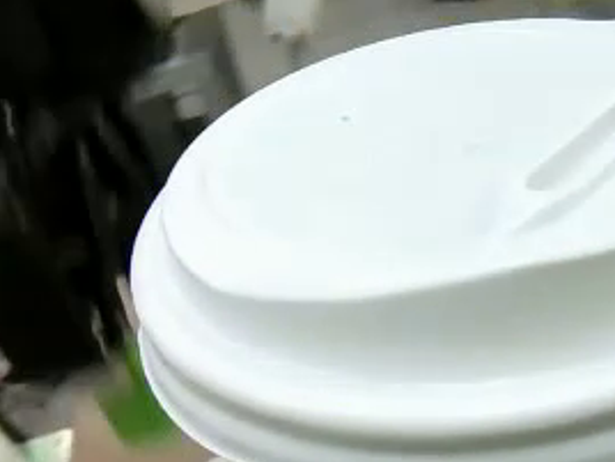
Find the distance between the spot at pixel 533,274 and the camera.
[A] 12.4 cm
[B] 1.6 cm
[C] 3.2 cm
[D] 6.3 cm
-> D
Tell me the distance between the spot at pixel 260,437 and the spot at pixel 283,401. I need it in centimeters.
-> 0.7 cm
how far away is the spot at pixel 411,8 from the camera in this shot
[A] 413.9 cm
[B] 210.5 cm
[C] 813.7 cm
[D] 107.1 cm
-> A
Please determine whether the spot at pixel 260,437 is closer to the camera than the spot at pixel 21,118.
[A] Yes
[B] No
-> A
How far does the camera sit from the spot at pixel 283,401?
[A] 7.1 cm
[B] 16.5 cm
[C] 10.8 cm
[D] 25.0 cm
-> A
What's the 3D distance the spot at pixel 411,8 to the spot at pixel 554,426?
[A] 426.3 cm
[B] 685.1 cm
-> A
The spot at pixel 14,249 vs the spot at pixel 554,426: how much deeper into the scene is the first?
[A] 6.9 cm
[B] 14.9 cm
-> B
